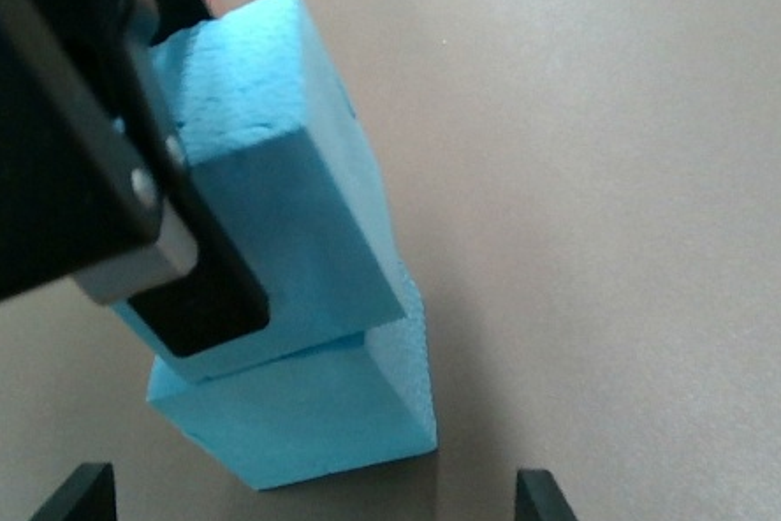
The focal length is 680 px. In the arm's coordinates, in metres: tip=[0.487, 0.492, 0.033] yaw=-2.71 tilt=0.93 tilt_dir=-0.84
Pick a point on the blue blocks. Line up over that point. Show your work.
Blue blocks: at (284, 286)
Going straight down, the gripper lands at: (321, 482)
Error right in the image ≈ 0.010 m (measured parallel to the ground, though from here the point appears left of the landing spot)
Error up in the image ≈ 0.025 m
Image right, in the arm's axes = (cos(yaw), sin(yaw)) = (cos(-2.71), sin(-2.71)) = (-0.908, -0.418)
Image up, in the arm's axes = (-sin(yaw), cos(yaw)) = (0.418, -0.908)
Move = error right × image right + error up × image up = 0.010 × (-0.908, -0.418) + 0.025 × (0.418, -0.908) = (0.001, -0.027) m
Goal = tip + move = (0.487, 0.492) + (0.001, -0.027) = (0.488, 0.465) m
Length of the move = √(0.001² + (-0.027)²) = 0.027 m
Lined up to begin with (within 0.02 m)? 0.027 ≥ 0.02, so no
